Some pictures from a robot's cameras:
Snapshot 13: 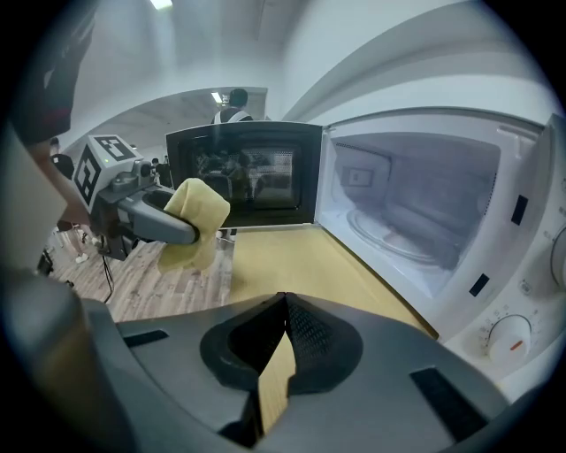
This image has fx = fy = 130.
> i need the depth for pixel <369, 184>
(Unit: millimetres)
374
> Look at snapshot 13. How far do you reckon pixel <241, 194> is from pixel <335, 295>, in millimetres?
280
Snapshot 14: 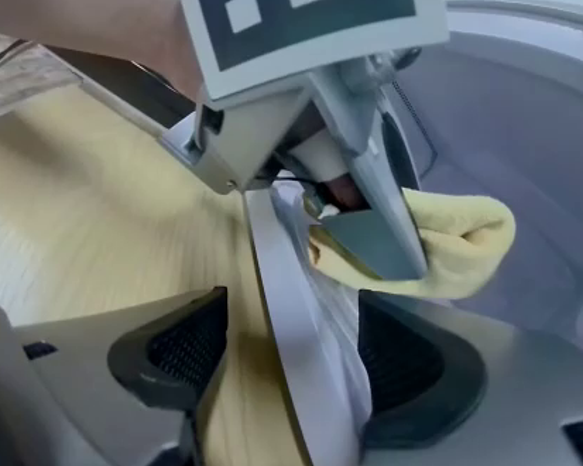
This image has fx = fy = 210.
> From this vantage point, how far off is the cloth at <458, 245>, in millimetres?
111
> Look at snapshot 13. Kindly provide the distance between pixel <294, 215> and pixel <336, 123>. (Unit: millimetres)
226
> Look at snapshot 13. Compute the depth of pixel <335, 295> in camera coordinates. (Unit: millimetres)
177
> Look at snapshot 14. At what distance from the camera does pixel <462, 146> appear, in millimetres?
220
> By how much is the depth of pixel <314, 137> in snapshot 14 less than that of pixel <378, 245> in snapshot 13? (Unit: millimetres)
117
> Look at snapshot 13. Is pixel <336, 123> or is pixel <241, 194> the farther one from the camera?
pixel <241, 194>
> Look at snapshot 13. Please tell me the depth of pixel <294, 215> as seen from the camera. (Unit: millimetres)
335
